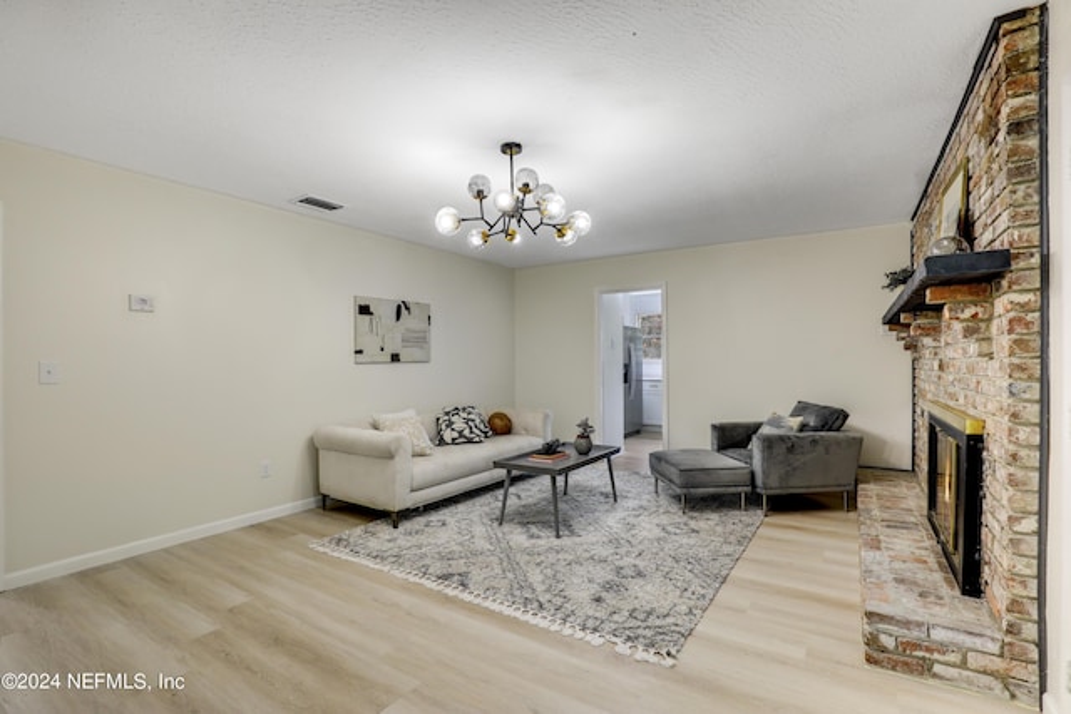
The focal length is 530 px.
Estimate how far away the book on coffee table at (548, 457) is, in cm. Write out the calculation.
Edge pixels: (528, 458), (568, 454)
True size ≈ 29.1 cm
Size in the image = √((568 − 528)² + (458 − 454)²) = 40 px
Distance = focal length × true size / size in the image = 530 × 29.1 / 40 = 385.6 cm
